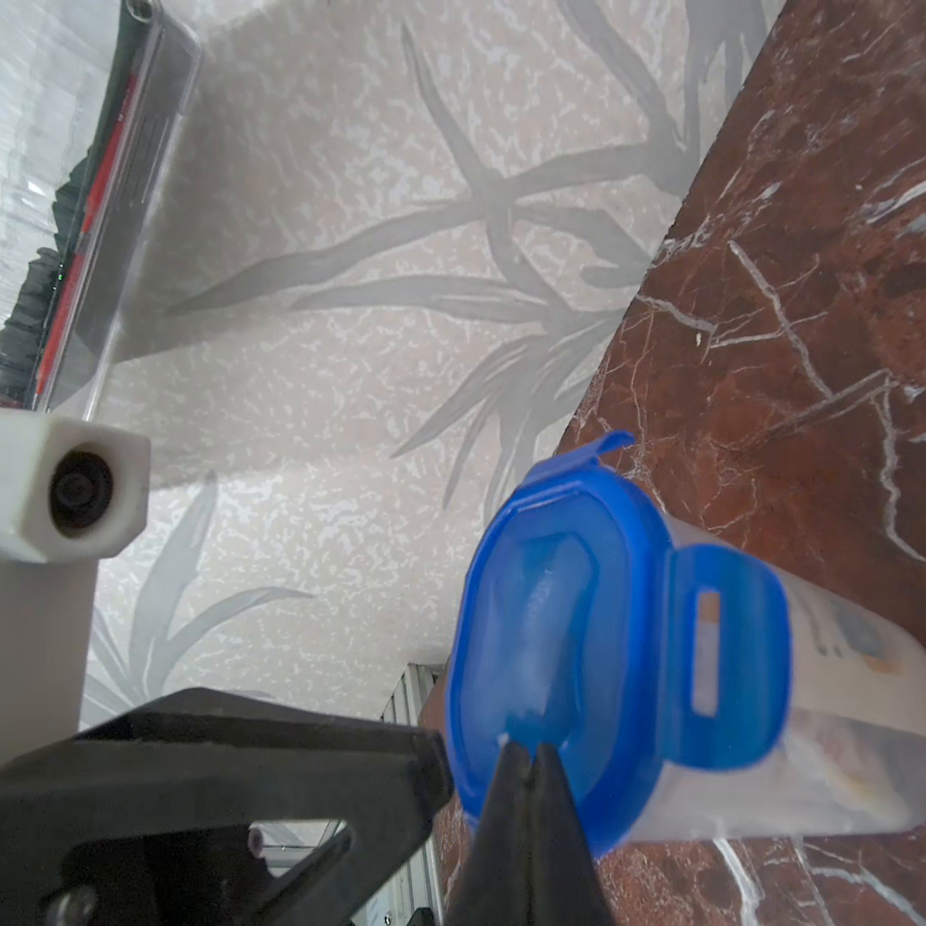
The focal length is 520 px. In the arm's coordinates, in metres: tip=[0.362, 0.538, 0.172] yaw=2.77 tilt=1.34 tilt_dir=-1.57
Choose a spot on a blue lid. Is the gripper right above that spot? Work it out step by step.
Blue lid: at (574, 644)
Going straight down, the gripper lands at: (869, 816)
Offset right in the image ≈ -0.003 m
Offset up in the image ≈ 0.025 m
Image right, in the arm's axes = (cos(yaw), sin(yaw)) = (cos(2.77), sin(2.77)) = (-0.932, 0.363)
Image up, in the arm's axes = (-sin(yaw), cos(yaw)) = (-0.363, -0.932)
Move = offset right × image right + offset up × image up = -0.003 × (-0.932, 0.363) + 0.025 × (-0.363, -0.932) = (-0.006, -0.024) m
Goal = tip + move = (0.362, 0.538) + (-0.006, -0.024) = (0.356, 0.514) m
Length of the move = √((-0.006)² + (-0.024)²) = 0.025 m
Lined up (within 0.02 m)? 0.025 ≥ 0.02, so no
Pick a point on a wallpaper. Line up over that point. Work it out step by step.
Wallpaper: at (430, 171)
Going straight down, the gripper lands at: (869, 816)
Offset right in the image ≈ -0.103 m
Offset up in the image ≈ 0.393 m
Image right, in the arm's axes = (cos(yaw), sin(yaw)) = (cos(2.77), sin(2.77)) = (-0.932, 0.363)
Image up, in the arm's axes = (-sin(yaw), cos(yaw)) = (-0.363, -0.932)
Move = offset right × image right + offset up × image up = -0.103 × (-0.932, 0.363) + 0.393 × (-0.363, -0.932) = (-0.047, -0.404) m
Goal = tip + move = (0.362, 0.538) + (-0.047, -0.404) = (0.315, 0.134) m
Length of the move = √((-0.047)² + (-0.404)²) = 0.407 m
Lined up already (within 0.02 m)? 0.407 ≥ 0.02, so no
